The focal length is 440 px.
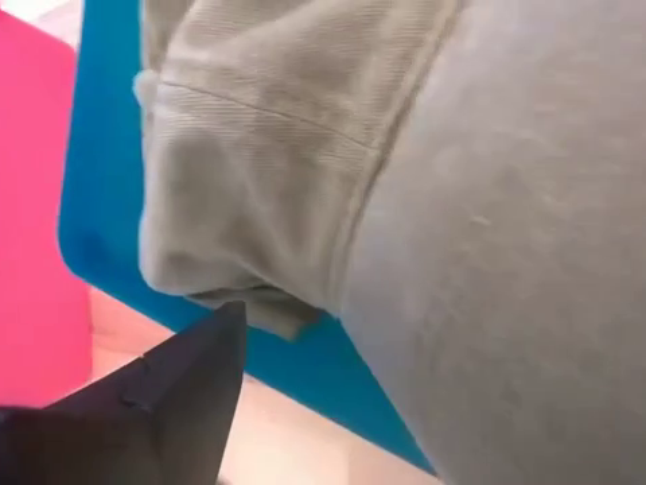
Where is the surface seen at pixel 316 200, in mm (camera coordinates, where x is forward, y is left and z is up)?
(108, 2, 10)

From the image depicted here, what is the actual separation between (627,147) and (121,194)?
0.665 ft

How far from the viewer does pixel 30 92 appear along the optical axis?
251mm

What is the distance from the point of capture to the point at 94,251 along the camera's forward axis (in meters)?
0.205

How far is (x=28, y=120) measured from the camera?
0.252m

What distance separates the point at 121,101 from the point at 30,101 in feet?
0.322

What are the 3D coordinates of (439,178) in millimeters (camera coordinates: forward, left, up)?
(89, -24, 13)

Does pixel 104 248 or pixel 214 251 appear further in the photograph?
pixel 104 248

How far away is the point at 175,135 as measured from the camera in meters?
0.118

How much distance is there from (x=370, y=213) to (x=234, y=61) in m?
0.052

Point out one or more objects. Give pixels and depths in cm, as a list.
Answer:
- tan hat [454, 202]: 8.7 cm

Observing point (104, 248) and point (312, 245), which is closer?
point (312, 245)

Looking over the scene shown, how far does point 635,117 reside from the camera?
0.071 metres

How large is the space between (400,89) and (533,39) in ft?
0.087

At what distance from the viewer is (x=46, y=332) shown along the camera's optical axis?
0.268 m

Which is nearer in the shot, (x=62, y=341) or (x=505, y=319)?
(x=505, y=319)

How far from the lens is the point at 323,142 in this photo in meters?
0.104

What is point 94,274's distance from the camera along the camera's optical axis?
192 mm
